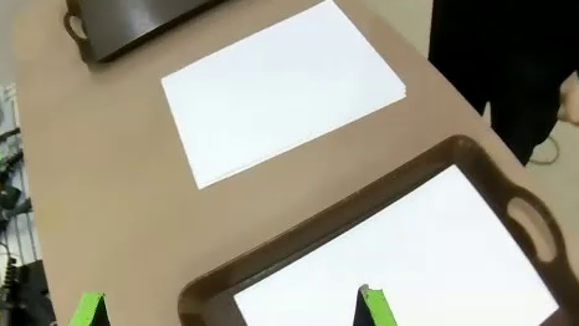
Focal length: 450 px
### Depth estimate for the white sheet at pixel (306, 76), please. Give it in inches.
24.1 inches

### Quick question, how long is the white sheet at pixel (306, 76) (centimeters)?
30.1 centimeters

